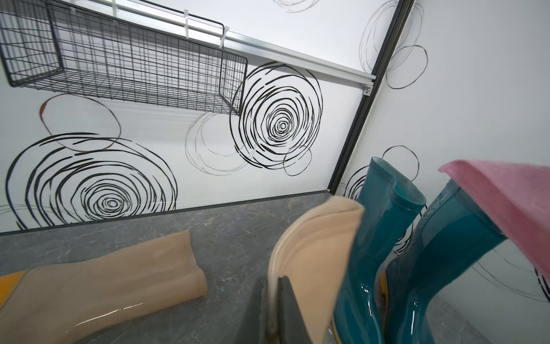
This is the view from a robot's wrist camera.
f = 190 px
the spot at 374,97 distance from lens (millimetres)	680
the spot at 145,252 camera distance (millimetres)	387
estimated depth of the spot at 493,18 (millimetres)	433
